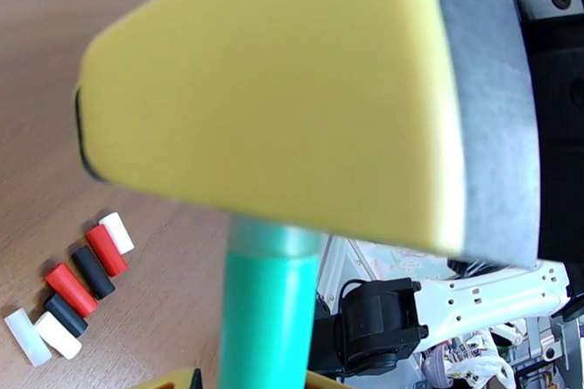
**Suppose the right side of the image were blacked out. Would the loose pen caps located at (x=71, y=289) be hidden?**
no

**In which direction, leftward or rightward from the camera, would a sideways sweep of the loose pen caps located at (x=71, y=289) bring it into contact with the green pen located at (x=265, y=328)?**
rightward

